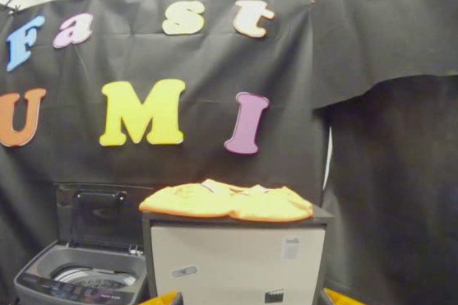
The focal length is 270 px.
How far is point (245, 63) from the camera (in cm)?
101.9
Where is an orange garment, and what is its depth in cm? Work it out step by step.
Position in the image: (238, 201)
Edge pixels: (150, 195), (311, 205)
Apparent size = sqrt((311 - 150)**2 + (205 - 195)**2) = 161 px
Physical size ~ 34.3 cm
Distance from the camera = focal length * physical size / apparent size = 270 * 34.3 / 161 = 57.5 cm
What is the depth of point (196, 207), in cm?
48.0
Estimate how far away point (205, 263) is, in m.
0.48
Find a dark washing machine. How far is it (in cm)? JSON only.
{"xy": [81, 279], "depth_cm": 65.4}
